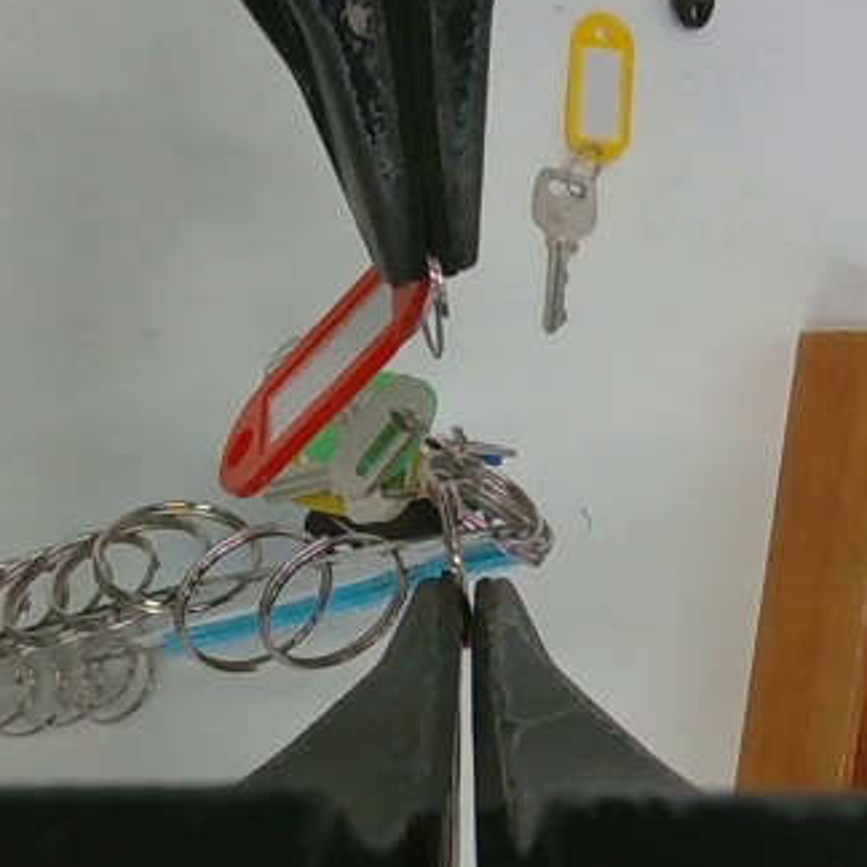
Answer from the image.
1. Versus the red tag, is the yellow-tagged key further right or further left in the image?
Right.
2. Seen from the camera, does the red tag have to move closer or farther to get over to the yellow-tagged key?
Farther.
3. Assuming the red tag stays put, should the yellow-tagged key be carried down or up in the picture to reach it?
Down.
